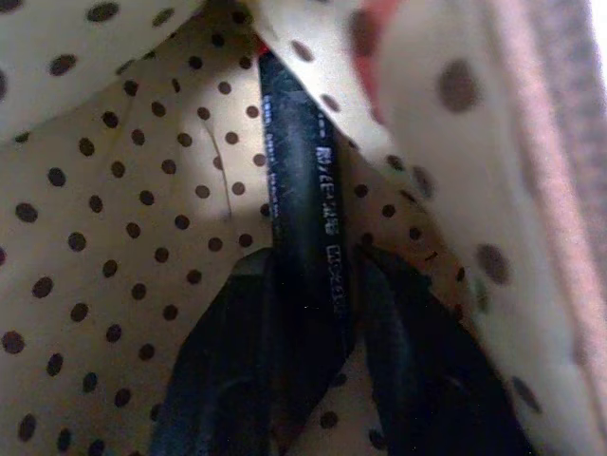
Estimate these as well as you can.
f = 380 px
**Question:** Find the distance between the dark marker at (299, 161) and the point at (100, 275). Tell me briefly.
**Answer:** I'd say 5.7 cm.

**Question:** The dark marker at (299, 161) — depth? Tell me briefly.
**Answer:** About 9.5 cm from the camera.

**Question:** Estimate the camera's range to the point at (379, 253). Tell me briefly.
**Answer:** It's roughly 9.4 cm from the lens.

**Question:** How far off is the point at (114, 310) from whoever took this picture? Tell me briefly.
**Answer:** 9.3 cm, roughly.

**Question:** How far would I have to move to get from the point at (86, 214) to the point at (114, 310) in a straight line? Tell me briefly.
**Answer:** They're about 2.5 cm apart.

